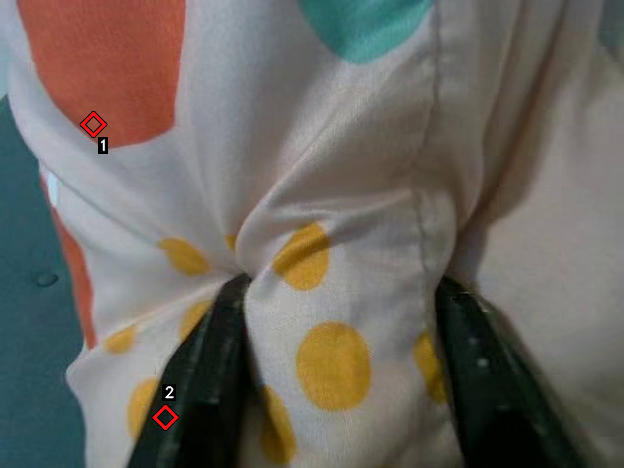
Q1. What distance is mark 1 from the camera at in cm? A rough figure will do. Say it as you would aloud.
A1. Nine centimetres

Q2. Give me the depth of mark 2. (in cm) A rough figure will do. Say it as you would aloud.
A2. Seven centimetres

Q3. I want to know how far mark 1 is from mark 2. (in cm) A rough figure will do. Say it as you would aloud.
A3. Seven centimetres

